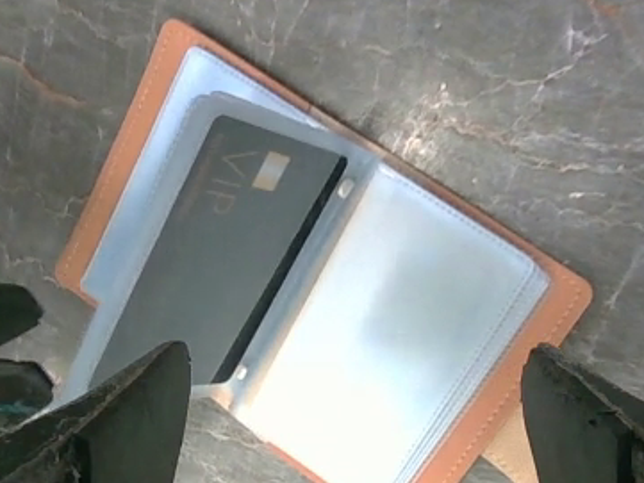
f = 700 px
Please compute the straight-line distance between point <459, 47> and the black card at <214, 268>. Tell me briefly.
From point <459, 47> to the black card at <214, 268> it is 9.6 centimeters.
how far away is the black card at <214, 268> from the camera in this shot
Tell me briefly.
Relative to the camera, the black card at <214, 268> sits at a depth of 20.1 centimeters.
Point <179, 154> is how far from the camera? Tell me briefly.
The distance between the lens and point <179, 154> is 17.6 centimeters.
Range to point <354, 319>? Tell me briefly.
Seen from the camera, point <354, 319> lies at a depth of 21.5 centimeters.
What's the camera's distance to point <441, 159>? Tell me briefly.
Relative to the camera, point <441, 159> sits at a depth of 21.0 centimeters.
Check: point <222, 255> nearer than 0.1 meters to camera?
No
